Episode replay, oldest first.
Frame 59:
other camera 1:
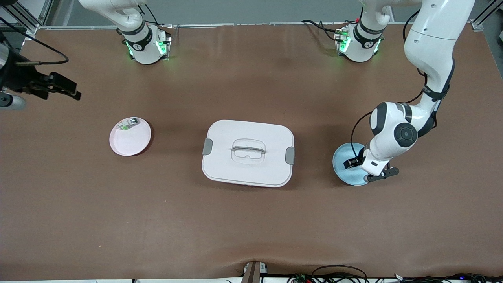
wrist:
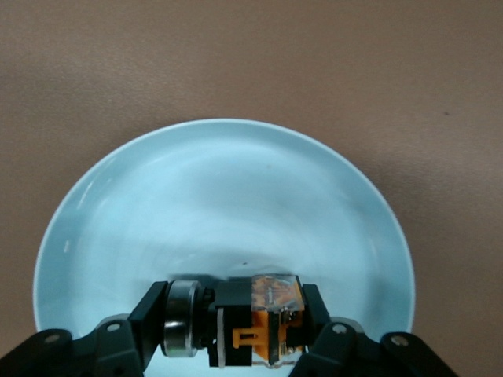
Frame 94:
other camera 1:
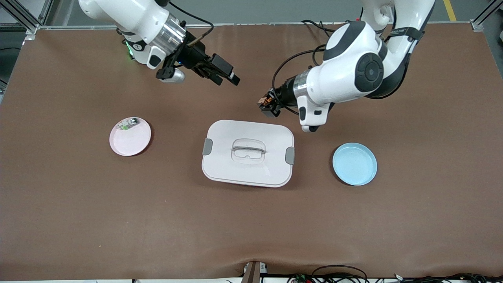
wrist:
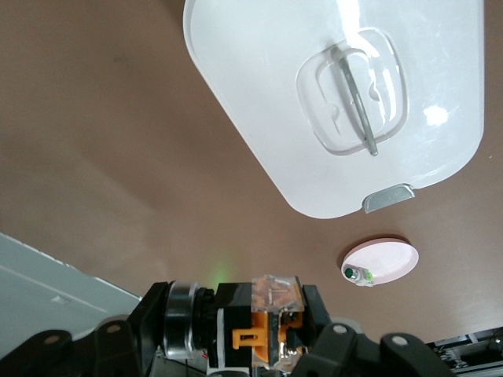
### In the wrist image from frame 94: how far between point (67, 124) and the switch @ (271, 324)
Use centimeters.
50 centimetres

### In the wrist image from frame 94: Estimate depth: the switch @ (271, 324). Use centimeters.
13 centimetres, roughly.

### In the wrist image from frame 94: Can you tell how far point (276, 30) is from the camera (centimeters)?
Roughly 26 centimetres from the viewpoint.

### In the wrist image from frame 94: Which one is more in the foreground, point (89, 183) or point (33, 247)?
I'd say point (89, 183).

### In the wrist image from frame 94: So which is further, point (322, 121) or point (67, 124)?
Point (67, 124) sits farther back.

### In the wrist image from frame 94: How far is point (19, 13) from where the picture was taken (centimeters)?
It's about 38 centimetres away.

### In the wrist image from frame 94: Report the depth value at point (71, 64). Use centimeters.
It's roughly 42 centimetres from the lens.

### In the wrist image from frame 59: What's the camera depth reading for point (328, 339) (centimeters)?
It's about 11 centimetres away.

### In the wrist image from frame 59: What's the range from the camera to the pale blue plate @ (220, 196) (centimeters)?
Close to 15 centimetres.

